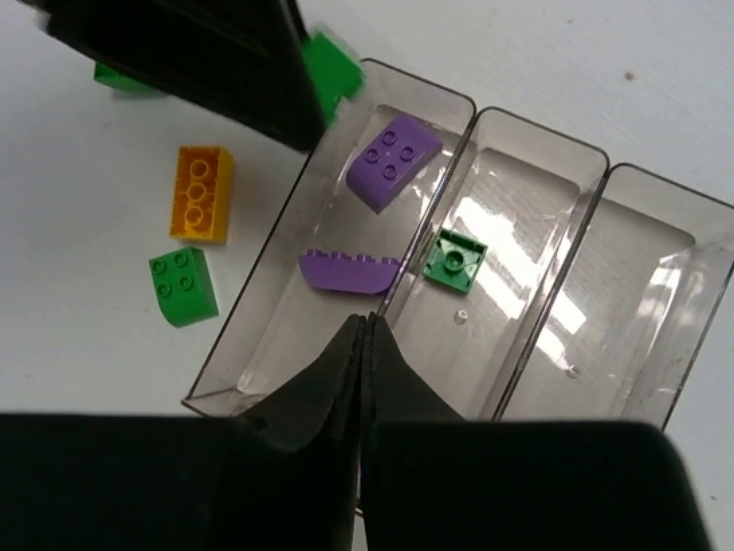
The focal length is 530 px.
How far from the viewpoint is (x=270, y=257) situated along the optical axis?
0.32 meters

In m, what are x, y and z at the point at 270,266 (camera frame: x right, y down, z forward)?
(-0.060, -0.005, 0.330)

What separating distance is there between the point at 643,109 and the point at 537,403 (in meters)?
0.20

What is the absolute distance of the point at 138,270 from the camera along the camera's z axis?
383 mm

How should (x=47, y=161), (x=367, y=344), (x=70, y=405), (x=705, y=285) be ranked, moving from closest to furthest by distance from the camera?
(x=367, y=344) < (x=705, y=285) < (x=70, y=405) < (x=47, y=161)

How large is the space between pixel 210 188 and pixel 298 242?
2.83 inches

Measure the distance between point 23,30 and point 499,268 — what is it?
0.41 m

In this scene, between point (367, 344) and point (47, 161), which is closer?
point (367, 344)

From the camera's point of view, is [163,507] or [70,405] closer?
[163,507]

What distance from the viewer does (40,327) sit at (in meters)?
0.39

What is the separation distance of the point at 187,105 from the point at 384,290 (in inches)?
8.23

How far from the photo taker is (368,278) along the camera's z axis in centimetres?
32.0

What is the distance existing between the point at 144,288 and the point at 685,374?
0.35 m

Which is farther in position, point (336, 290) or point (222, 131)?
point (222, 131)

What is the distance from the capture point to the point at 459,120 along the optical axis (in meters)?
0.33

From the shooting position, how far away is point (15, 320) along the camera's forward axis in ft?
1.30

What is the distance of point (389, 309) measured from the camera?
0.34 metres

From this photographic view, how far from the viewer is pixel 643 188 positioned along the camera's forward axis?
296mm

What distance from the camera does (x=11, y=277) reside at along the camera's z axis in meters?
0.40

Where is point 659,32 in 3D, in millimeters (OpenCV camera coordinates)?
(197, -163, 340)

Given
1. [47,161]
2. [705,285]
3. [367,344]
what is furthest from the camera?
[47,161]

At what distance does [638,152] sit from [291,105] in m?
0.26

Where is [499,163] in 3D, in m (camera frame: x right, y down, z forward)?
(0.089, -0.075, 0.349)
